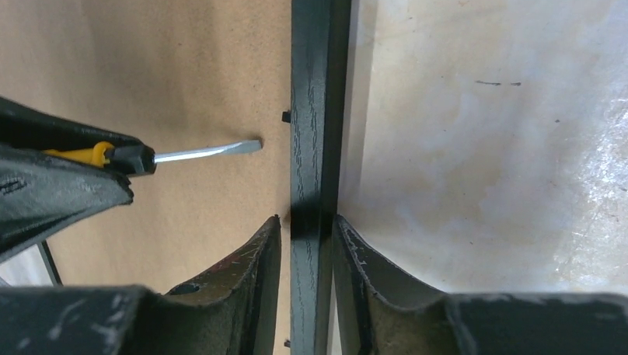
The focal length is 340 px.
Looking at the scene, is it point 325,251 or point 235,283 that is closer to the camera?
point 235,283

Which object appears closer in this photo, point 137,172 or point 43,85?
point 137,172

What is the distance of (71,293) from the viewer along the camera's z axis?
0.03 m

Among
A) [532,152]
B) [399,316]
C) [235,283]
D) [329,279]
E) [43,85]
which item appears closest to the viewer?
[399,316]

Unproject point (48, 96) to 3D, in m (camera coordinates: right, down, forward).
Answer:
(-0.185, -0.056, 0.233)

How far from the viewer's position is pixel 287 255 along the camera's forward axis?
0.17m

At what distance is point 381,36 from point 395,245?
80 millimetres

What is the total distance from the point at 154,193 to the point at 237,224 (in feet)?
0.22

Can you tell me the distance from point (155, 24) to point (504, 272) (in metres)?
0.18

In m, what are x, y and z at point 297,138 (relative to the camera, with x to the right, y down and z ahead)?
(-0.006, -0.015, 0.127)

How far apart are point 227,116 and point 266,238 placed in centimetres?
6.5

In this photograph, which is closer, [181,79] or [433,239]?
[433,239]

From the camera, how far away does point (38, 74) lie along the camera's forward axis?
231mm

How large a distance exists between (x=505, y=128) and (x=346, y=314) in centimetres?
7.6

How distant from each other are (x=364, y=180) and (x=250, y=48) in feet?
0.23

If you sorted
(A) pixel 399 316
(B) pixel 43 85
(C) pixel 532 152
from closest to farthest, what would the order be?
(A) pixel 399 316, (C) pixel 532 152, (B) pixel 43 85

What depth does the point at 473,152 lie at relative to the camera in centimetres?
10.9

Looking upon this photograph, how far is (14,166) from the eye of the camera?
11.6 centimetres

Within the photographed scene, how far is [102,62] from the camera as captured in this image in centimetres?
18.3

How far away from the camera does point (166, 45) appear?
0.502 feet

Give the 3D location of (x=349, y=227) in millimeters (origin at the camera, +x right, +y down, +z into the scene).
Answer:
(13, 19, 125)

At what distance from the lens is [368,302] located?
0.219ft

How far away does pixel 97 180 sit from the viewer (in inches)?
4.97
